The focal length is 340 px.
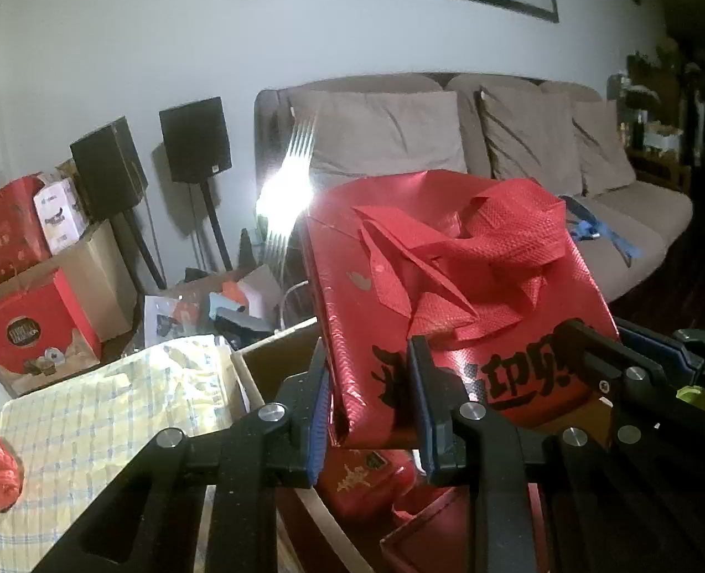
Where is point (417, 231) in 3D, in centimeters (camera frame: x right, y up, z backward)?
(3.1, 2.6, -16.1)

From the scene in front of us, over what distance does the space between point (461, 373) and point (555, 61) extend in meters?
2.037

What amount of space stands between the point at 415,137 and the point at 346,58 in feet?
1.390

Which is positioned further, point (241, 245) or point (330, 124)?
point (241, 245)

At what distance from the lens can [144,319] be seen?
0.675 meters

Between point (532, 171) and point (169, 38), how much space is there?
1344mm

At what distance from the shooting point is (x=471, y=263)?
0.147 meters

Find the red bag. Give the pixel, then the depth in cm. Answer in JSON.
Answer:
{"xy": [460, 302], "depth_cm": 14.1}

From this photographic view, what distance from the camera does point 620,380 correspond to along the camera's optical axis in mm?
80

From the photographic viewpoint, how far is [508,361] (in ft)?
0.452

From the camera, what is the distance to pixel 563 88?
4.020 ft

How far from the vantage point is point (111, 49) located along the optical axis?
674mm

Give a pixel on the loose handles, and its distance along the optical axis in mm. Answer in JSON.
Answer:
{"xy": [460, 259], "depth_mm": 148}

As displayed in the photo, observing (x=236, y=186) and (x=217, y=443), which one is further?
(x=236, y=186)

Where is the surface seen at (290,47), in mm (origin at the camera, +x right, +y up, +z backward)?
(-219, 784, -920)

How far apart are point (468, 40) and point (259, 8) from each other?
881mm

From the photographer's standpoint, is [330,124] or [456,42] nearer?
[330,124]

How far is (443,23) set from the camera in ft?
3.445

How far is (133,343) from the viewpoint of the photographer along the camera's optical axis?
598 millimetres
